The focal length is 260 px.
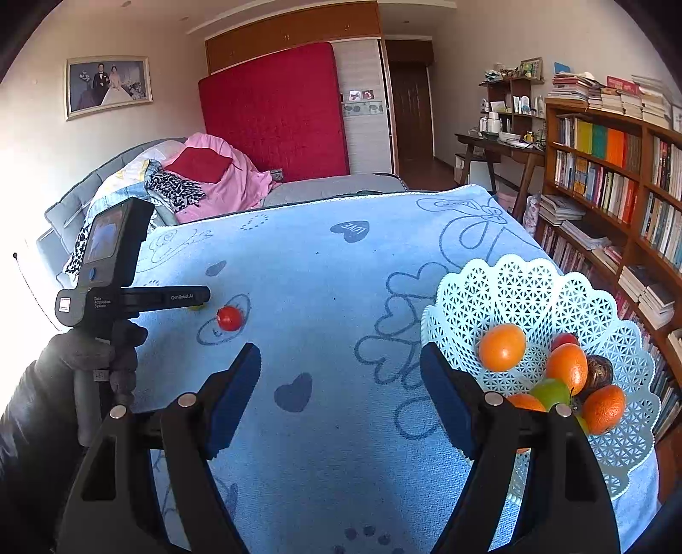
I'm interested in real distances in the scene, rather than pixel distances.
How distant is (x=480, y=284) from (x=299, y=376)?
0.170 meters

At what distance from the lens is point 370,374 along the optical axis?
200 millimetres

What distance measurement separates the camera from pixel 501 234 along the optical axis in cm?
33.4

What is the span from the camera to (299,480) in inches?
5.35

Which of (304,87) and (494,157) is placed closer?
(494,157)

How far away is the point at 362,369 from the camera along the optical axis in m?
0.206

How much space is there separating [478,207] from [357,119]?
3065 mm

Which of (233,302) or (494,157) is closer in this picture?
(233,302)

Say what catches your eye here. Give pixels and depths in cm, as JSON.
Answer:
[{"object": "white basket", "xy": [550, 281], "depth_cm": 18.7}]

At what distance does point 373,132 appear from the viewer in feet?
9.618

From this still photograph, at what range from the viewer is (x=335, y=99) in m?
2.457

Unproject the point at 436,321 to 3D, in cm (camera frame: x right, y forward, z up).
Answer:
(6.4, 15.9, -2.7)

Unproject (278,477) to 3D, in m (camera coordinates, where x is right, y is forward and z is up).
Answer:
(-0.041, 0.139, -0.135)

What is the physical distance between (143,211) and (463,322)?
0.937 ft

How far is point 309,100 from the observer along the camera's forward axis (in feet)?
8.104

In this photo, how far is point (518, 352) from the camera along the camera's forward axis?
0.496 feet

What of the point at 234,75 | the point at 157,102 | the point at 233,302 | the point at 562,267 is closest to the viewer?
the point at 233,302

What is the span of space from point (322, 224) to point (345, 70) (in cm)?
321.7
